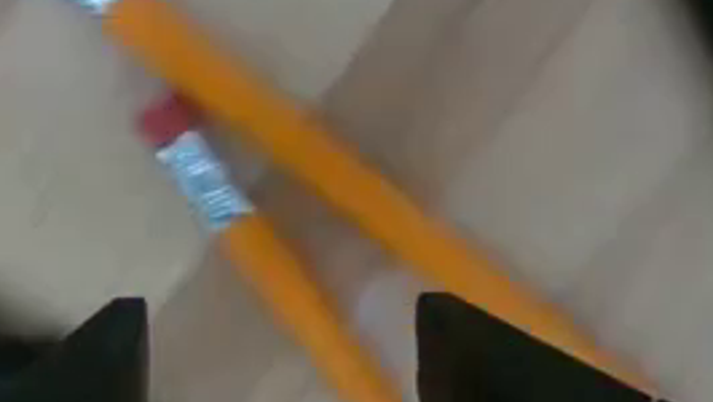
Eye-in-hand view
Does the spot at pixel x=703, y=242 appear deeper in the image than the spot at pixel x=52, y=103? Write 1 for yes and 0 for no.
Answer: 1
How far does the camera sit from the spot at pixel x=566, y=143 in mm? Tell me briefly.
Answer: I'd estimate 134 mm.
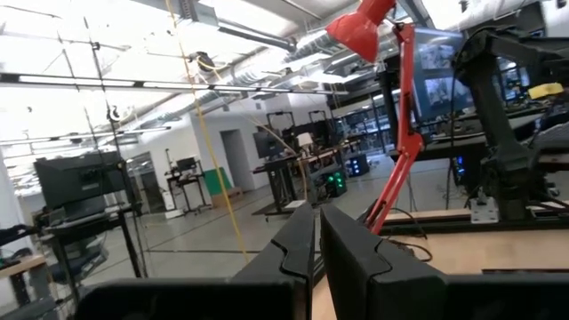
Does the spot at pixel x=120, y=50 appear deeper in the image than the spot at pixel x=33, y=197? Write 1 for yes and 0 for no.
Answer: 1
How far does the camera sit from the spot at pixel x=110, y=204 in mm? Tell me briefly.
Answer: I'd estimate 2573 mm.
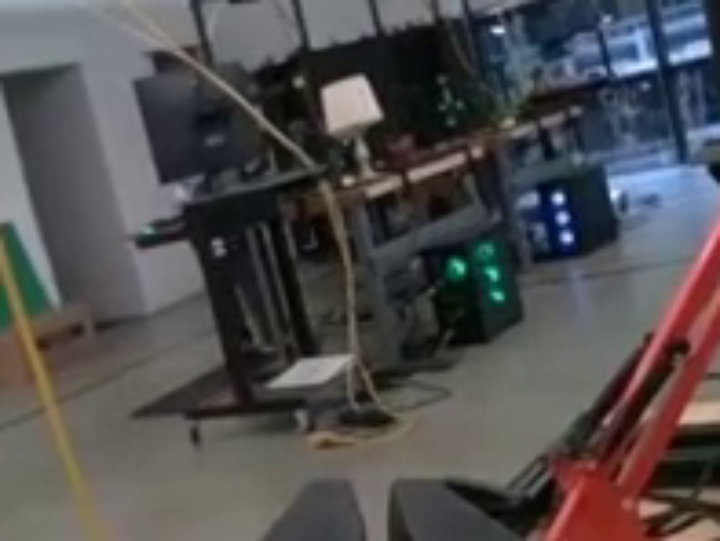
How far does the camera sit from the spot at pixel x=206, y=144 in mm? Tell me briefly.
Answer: I'd estimate 4996 mm.
